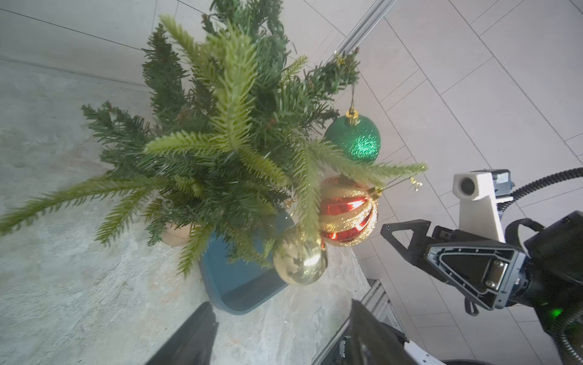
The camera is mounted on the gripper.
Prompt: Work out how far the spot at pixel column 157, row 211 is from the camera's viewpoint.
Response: 23.6 centimetres.

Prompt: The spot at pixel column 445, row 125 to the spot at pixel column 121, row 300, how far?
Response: 81.5 centimetres.

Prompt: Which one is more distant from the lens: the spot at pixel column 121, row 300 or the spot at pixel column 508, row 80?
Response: The spot at pixel column 508, row 80.

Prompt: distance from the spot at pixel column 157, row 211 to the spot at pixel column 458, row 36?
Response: 77.2 centimetres.

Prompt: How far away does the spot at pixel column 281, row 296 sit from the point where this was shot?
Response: 47.8 centimetres.

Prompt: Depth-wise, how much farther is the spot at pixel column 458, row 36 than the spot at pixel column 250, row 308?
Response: 17.3 centimetres.

